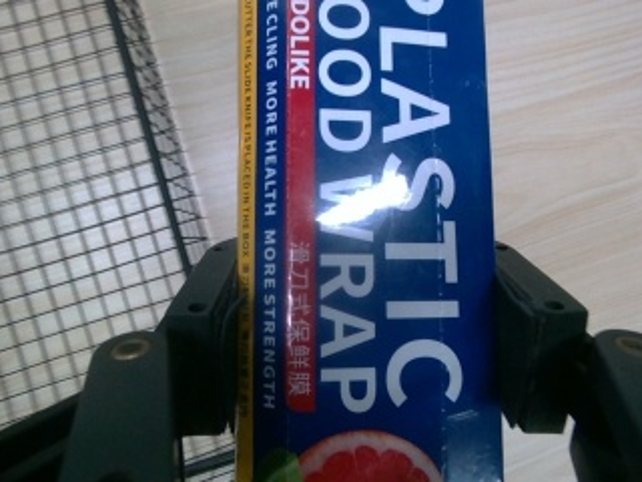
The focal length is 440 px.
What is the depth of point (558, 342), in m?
0.071
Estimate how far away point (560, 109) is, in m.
0.262
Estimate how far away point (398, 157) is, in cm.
8.4
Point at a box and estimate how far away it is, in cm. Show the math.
Position in the image: (366, 250)
Opposite edges: (239, 241), (492, 241)
Size in pixels = 492 − 239 = 253 px
True size ≈ 4.9 cm
Depth = focal length × true size ÷ size in pixels = 440 × 4.9 ÷ 253 = 8.5 cm
